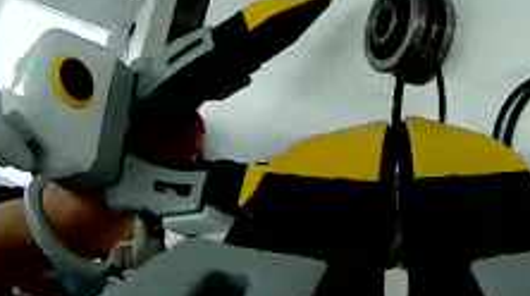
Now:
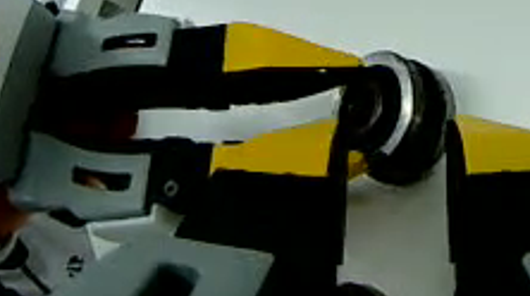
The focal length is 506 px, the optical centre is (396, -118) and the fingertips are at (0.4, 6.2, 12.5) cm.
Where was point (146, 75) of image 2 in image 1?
[201, 65]
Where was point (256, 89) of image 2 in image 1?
[275, 35]
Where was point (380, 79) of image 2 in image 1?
out of view
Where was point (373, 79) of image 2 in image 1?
out of view
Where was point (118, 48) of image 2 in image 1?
[179, 58]
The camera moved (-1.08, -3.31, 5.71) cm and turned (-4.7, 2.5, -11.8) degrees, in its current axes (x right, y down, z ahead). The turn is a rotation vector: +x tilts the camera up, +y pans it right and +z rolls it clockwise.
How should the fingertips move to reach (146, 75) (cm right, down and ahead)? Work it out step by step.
In image 1: (201, 65)
Lens distortion: too large to triangulate
Depth: about 15.2 cm
Right of the camera: about -8.7 cm
Down from the camera: about 6.7 cm
Offset = (right, down, depth) - fingertips = (-8.7, 6.7, 15.2) - (0.4, 6.2, 12.5) = (-9.1, 0.5, 2.7) cm
Would the fingertips close on that exact spot? no
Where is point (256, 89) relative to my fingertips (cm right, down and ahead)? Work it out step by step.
In image 1: (275, 35)
Lens distortion: too large to triangulate
Depth: about 15.2 cm
Right of the camera: about -4.6 cm
Down from the camera: about 6.8 cm
Offset = (right, down, depth) - fingertips = (-4.6, 6.8, 15.2) - (0.4, 6.2, 12.5) = (-5.0, 0.6, 2.7) cm
Would the fingertips close on that exact spot? no
